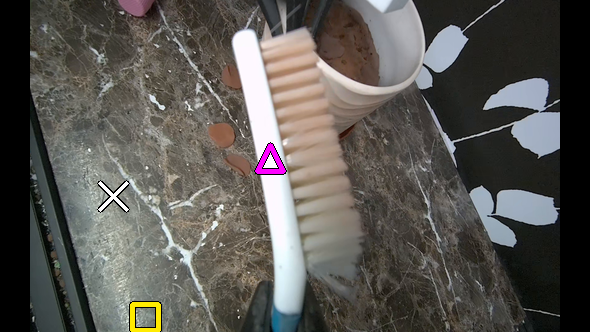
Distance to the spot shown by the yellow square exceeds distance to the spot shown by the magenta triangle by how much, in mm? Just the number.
178
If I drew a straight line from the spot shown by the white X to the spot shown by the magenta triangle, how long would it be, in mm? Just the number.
305
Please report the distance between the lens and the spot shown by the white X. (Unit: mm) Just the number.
259
